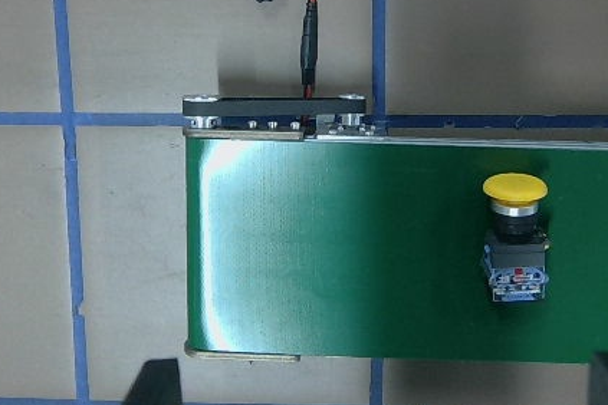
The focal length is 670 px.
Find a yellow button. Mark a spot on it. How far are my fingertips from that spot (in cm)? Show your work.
Where the fingertips would meet: at (379, 369), depth ≈ 16.0 cm
Yellow button: at (510, 188), depth ≈ 42.0 cm
Forward = object depth - fingertip depth = 42.0 - 16.0 = 26.0 cm
Right of the fingertips ≈ 10.3 cm
Down from the fingertips ≈ -2.1 cm
Distance = sqrt(forward^2 + right^2 + down^2) = sqrt(26.0^2 + 10.3^2 + (-2.1)^2) = 28.0 cm
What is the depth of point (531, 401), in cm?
53.4
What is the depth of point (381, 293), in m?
0.45
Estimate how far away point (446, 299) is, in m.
0.45
